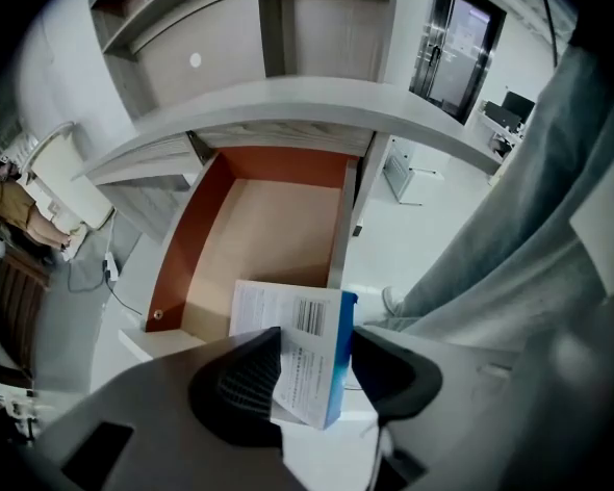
distance from camera to the desk drawer at 257,234	17 cm
the spot at pixel 228,163 camera depth	17 cm
the spot at pixel 289,200 z-depth	18 cm
depth of the spot at pixel 405,281	71 cm
the spot at pixel 400,259 depth from viewpoint	77 cm
z offset the spot at pixel 253,181 from the spot at pixel 379,341	12 cm
the spot at pixel 380,335 depth estimate	7 cm
